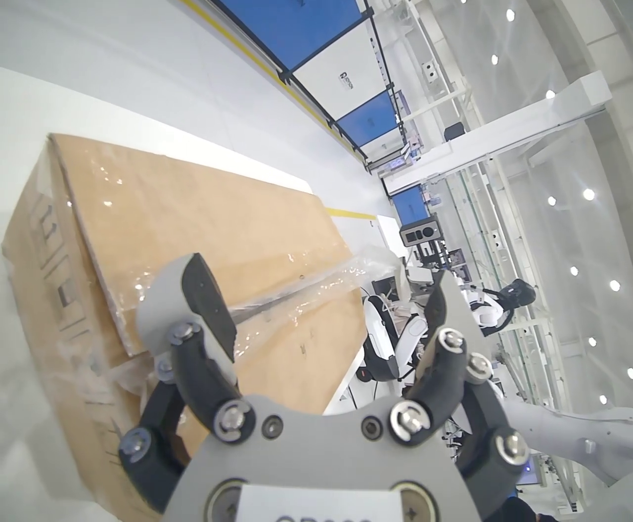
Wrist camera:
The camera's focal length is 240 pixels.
**Question:** Is the box at (207, 217) in front of pixel (184, 73), as seen from the camera?
**Answer:** Yes

**Question:** Depth to pixel (201, 104), please. I need it in metres.
**Answer:** 1.44

**Question:** From the camera, how far is pixel (369, 96) (metres)?
**Answer:** 3.56

**Question:** Could you work out the distance between pixel (494, 228) and pixel (411, 129) (metres)?
**Answer:** 3.31

